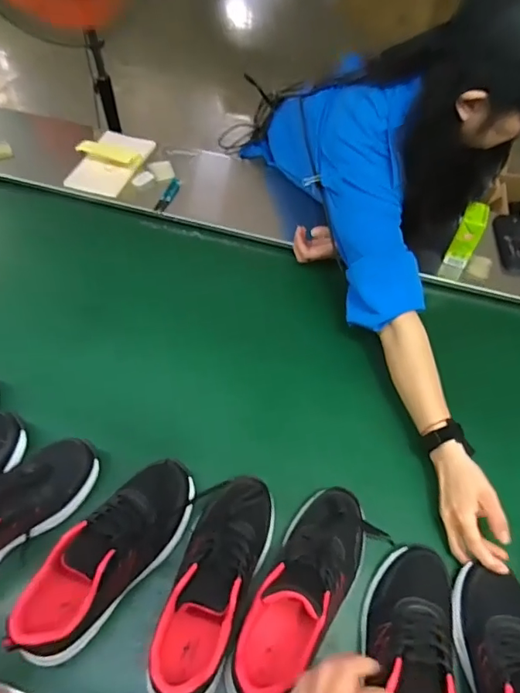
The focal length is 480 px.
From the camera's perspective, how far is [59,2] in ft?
4.823

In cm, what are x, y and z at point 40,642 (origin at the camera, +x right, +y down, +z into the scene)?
(-23.2, 31.3, 51.0)

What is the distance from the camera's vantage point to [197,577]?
0.542m

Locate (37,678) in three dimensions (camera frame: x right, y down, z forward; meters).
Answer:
(-0.255, 0.381, 0.553)

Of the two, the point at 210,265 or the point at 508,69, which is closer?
the point at 508,69

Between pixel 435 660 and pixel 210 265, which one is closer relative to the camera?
pixel 435 660

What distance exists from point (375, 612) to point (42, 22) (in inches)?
64.67

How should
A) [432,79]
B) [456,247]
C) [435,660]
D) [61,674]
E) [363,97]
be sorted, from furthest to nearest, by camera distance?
[456,247] > [363,97] > [432,79] > [61,674] > [435,660]

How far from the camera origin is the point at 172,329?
3.053 ft

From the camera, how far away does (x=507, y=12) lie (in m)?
0.590

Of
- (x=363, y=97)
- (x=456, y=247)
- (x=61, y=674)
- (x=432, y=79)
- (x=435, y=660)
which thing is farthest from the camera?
(x=456, y=247)

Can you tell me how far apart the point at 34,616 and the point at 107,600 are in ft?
0.266

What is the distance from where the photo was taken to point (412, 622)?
539 millimetres

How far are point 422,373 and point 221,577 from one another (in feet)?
1.277

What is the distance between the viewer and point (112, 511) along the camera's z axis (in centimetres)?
58.8

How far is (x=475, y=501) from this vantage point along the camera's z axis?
61.9 centimetres

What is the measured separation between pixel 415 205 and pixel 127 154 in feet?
2.140

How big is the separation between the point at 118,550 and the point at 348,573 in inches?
10.86

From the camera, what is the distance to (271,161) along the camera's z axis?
1.071 meters

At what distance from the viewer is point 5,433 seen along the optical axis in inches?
26.22

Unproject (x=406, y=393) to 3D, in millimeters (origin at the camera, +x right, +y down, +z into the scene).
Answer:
(217, 69, 713)

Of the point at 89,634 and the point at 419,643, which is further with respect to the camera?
the point at 89,634

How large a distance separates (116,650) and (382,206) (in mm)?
708
